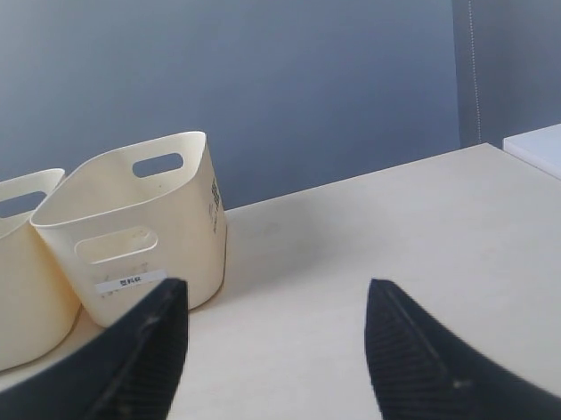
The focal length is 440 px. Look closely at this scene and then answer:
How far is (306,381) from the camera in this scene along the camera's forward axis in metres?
0.367

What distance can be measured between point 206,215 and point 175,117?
20.27 inches

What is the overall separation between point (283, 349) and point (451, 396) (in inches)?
13.73

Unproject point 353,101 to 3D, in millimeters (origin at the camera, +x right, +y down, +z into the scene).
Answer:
(160, -235, 945)

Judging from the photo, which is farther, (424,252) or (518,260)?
(424,252)

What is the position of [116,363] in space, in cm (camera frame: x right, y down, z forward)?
(-2.8, 2.6, 7.7)

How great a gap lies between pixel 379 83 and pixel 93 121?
0.614 metres

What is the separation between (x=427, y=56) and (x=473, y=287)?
64.8 centimetres

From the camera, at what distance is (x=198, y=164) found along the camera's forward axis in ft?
1.601

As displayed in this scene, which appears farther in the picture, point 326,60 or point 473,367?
point 326,60

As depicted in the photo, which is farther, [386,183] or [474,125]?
[474,125]

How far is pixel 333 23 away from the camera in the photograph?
2.873 feet

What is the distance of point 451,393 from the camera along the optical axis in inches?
2.77

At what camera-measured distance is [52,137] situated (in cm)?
93.5

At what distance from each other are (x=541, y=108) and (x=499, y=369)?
0.869 meters

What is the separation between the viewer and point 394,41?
0.898m

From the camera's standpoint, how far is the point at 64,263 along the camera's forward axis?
444 millimetres

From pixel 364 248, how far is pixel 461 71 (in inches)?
23.60

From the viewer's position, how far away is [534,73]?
30.92 inches

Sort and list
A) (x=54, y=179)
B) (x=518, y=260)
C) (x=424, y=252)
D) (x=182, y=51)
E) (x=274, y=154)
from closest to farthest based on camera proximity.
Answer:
1. (x=518, y=260)
2. (x=424, y=252)
3. (x=54, y=179)
4. (x=182, y=51)
5. (x=274, y=154)

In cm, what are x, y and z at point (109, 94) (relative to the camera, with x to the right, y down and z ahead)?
(-35.5, -23.9, 90.5)

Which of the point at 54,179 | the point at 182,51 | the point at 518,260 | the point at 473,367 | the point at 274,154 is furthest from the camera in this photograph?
the point at 274,154

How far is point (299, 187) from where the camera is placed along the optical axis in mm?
1025
